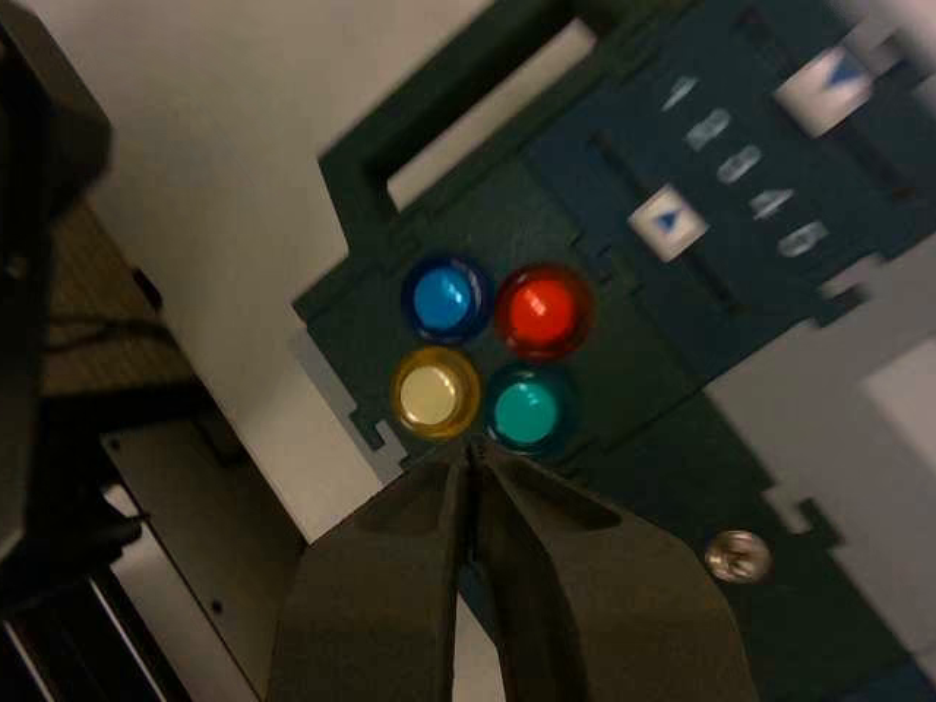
Straight-line distance, the teal button at (528, 410) to the blue button at (442, 291): 5.0 centimetres.
Side to side, the width of the blue button at (442, 291) is about 2.0 centimetres.
The physical width of the teal button at (528, 410) comes out to 2.1 centimetres.
Looking through the camera, the teal button at (528, 410) is about 20.3 centimetres away.
Relative to the camera, the blue button at (442, 291) sits at a depth of 21.3 centimetres.
